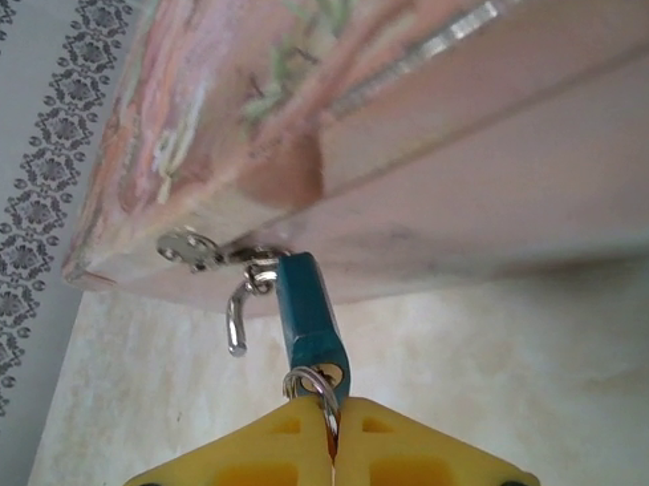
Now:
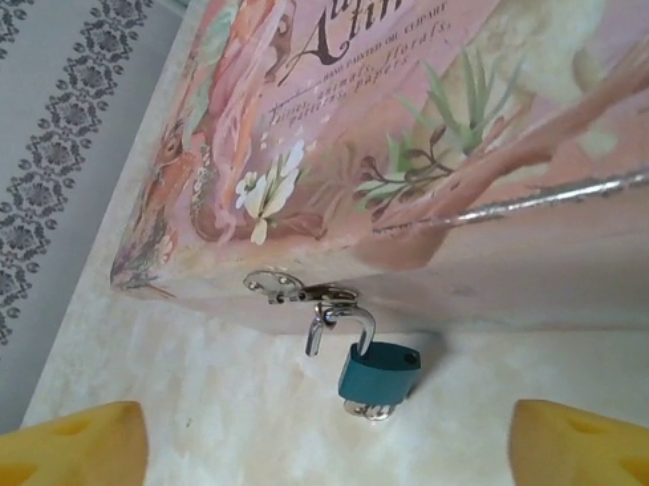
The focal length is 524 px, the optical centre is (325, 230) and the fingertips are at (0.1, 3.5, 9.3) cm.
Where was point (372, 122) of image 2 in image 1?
[258, 37]
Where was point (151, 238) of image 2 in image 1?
[91, 223]
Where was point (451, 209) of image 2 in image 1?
[318, 105]
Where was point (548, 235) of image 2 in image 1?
[437, 119]
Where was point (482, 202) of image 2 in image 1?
[347, 87]
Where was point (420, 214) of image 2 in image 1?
[289, 122]
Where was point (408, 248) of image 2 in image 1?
[292, 173]
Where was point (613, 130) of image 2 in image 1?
out of view
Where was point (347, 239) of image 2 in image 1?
[228, 175]
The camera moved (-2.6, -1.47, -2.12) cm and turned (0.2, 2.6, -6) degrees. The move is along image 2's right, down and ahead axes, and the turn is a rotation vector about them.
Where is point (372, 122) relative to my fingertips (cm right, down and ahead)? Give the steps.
Match in image 1: (258, 37)
Lens distortion: small
Corrected for the turn = (258, 37) rotated by (-0.2, -2.6, 6) degrees = (254, 31)
Parallax in x = 254 - 372 = -118 px
Pixels from centre = 254 - 325 = -71 px
Depth = (focal length · move right - pixels from centre · move ahead) / parallax = (524 · (-2.6) - (-71) · (-2.12)) / (-118) = (-1362.4 - 150.52) / (-118) = -1512.92 / (-118) = 12.8 cm
Right of the camera = (x - centre x) · depth / focal length = (372 - 325) · 12.8 / 524 = 1.1 cm
Down from the camera = (y - centre y) · depth / focal length = (122 - 230) · 12.8 / 524 = -2.6 cm
Offset = (right, down, depth) - fingertips = (1.1, -2.6, 12.8) - (0.1, 3.5, 9.3) = (1.0, -6.1, 3.5) cm
Between the fingers? no
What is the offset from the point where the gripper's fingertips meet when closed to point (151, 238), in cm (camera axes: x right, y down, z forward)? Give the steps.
Match in image 1: (91, 223)
Lens distortion: small
Corrected for the turn = (91, 223) rotated by (-0.2, -2.6, 6) degrees = (64, 198)
Parallax in x = 64 - 151 = -87 px
Pixels from centre = 64 - 325 = -261 px
Depth = (focal length · move right - pixels from centre · move ahead) / parallax = (524 · (-2.6) - (-261) · (-2.12)) / (-87) = (-1362.4 - 553.32) / (-87) = -1915.72 / (-87) = 22.0 cm
Right of the camera = (x - centre x) · depth / focal length = (151 - 325) · 22.0 / 524 = -7.3 cm
Down from the camera = (y - centre y) · depth / focal length = (238 - 230) · 22.0 / 524 = 0.3 cm
Offset = (right, down, depth) - fingertips = (-7.3, 0.3, 22.0) - (0.1, 3.5, 9.3) = (-7.4, -3.2, 12.7) cm
Between the fingers? no
